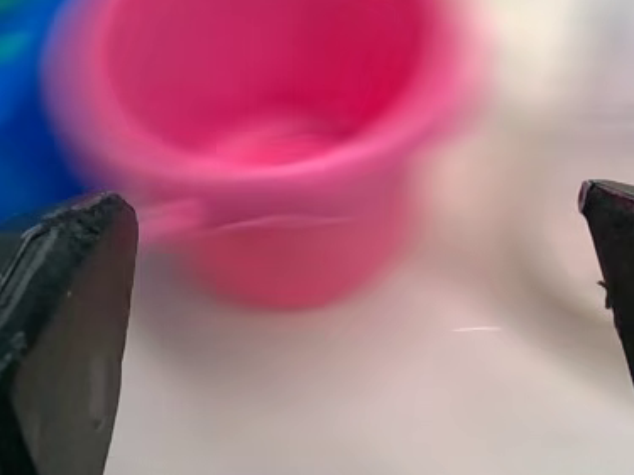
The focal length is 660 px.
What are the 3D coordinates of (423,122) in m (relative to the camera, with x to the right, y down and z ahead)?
(0.026, -0.028, 0.160)

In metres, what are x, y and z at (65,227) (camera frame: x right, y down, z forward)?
(-0.028, -0.001, 0.075)

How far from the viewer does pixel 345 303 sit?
0.714 ft

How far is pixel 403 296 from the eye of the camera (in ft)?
0.71

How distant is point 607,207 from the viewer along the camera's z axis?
3.70 inches

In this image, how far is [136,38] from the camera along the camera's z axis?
0.19 metres

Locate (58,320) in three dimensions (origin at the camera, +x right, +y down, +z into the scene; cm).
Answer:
(-2.5, 0.8, 6.6)

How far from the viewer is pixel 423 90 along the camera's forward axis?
16.9cm

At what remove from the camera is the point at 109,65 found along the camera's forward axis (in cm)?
17.8

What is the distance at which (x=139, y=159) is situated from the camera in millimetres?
154

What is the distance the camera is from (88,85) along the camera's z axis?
0.17m

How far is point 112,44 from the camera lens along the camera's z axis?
18.1 centimetres
